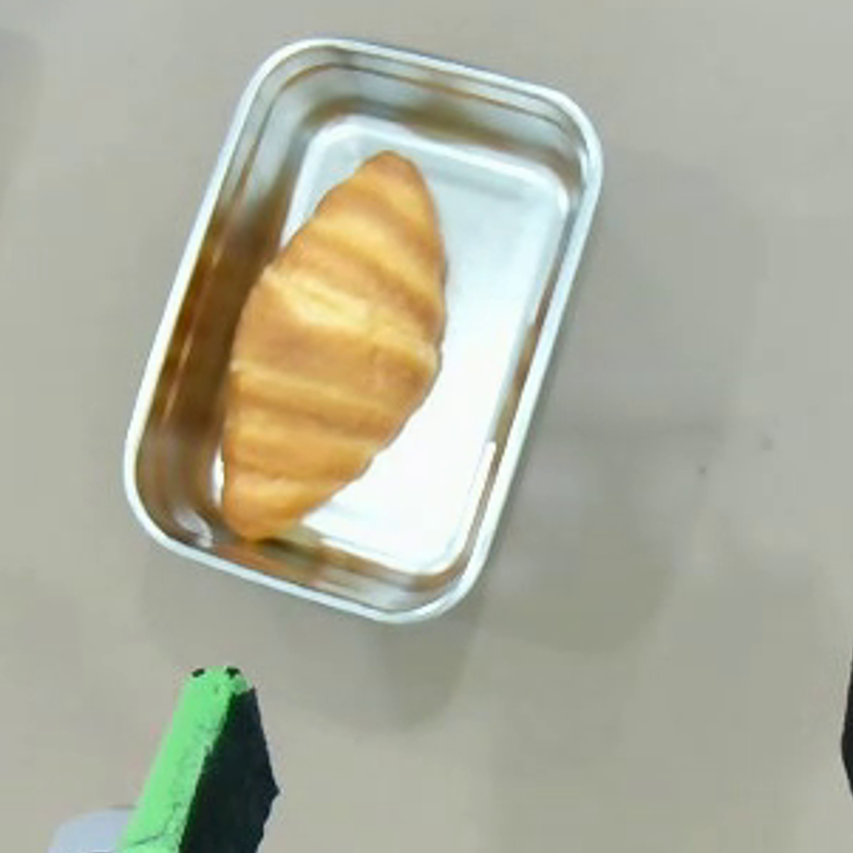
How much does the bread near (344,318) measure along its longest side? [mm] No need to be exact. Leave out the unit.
120
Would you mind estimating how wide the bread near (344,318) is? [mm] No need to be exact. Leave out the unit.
70
